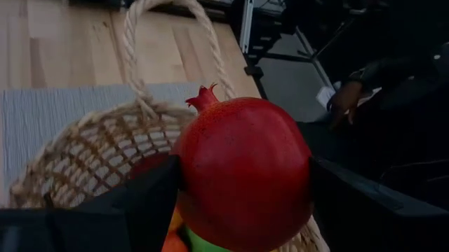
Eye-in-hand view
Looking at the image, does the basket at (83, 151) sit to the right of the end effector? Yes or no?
No
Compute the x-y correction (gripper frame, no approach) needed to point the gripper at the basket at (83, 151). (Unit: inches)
Left 6.9 in; down 2.3 in
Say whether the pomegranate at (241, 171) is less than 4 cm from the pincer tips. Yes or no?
Yes
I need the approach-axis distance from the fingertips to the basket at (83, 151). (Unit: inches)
Around 5.5 in
